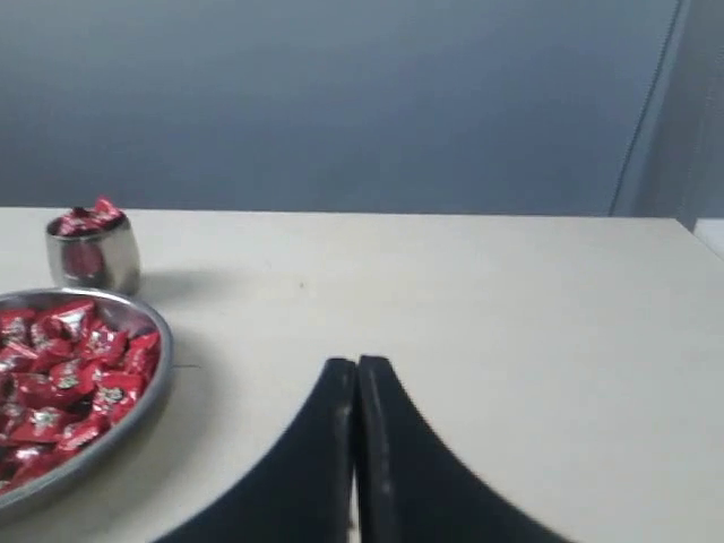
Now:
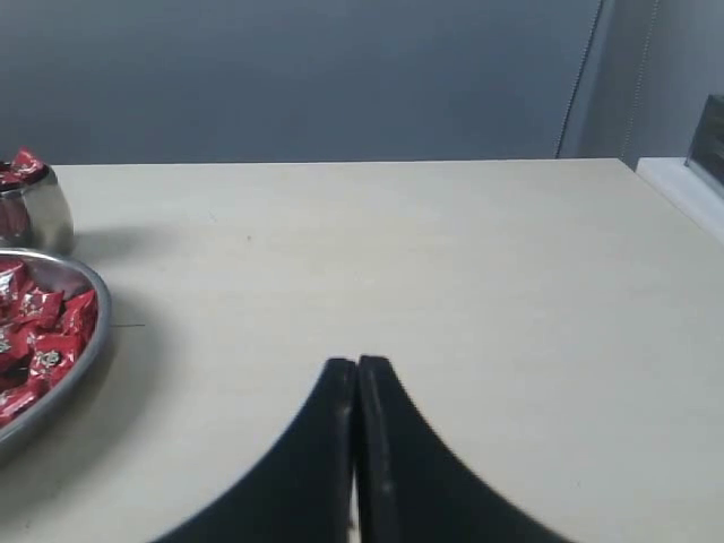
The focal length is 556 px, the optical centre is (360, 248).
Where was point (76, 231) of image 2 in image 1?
[143, 273]
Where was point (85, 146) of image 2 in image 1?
[153, 193]
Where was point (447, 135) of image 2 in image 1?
[498, 190]
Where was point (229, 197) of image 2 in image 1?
[284, 246]
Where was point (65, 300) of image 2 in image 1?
[129, 339]
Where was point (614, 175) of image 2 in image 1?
[670, 236]
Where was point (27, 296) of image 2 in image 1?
[95, 334]
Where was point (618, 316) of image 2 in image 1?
[674, 383]
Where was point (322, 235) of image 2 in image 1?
[372, 287]
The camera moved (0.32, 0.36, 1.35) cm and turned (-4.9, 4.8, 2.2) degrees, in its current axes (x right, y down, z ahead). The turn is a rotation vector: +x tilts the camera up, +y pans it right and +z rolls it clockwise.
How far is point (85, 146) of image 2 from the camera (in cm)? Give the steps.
Match in image 1: (153, 193)
Lens distortion: small
With the camera's turn undone = (153, 193) rotated by (4.9, -4.8, -2.2) degrees = (92, 151)
Shift in x = 92 - 85 = 7 px, too small to triangulate
Depth by eye ≈ 89.5 cm
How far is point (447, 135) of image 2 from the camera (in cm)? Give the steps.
Match in image 1: (498, 190)
Lens distortion: small
With the camera's turn undone = (498, 190) rotated by (4.9, -4.8, -2.2) degrees = (448, 138)
Shift in y = 138 - 135 = 3 px, too small to triangulate
Depth by eye ≈ 93.2 cm
